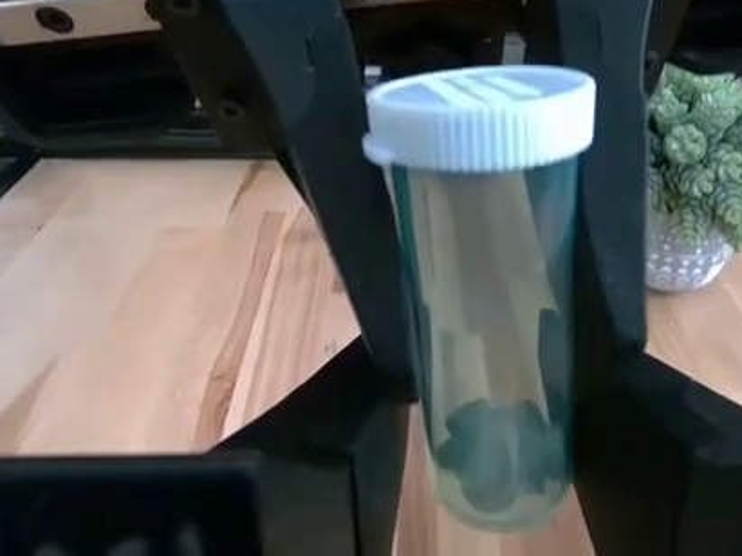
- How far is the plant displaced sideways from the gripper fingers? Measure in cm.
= right: 15.1
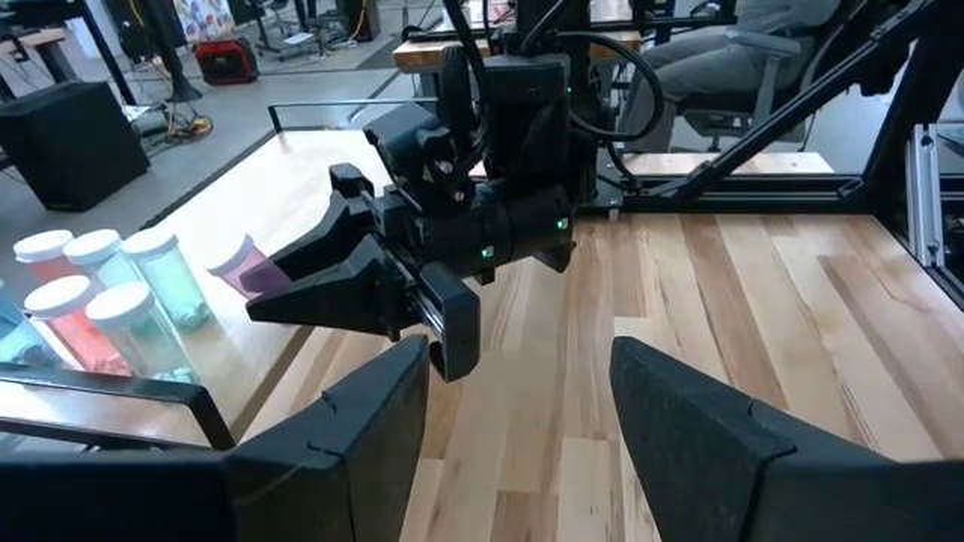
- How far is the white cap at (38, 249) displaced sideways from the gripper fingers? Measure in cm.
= left: 26.0
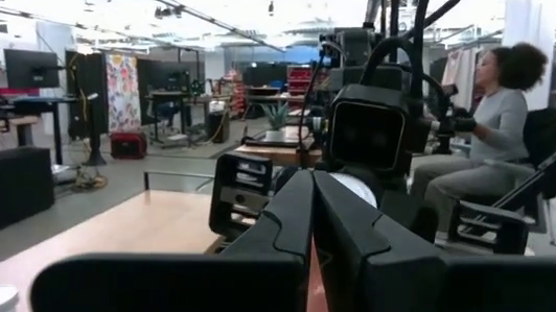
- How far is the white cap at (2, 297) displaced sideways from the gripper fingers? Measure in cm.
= left: 18.1
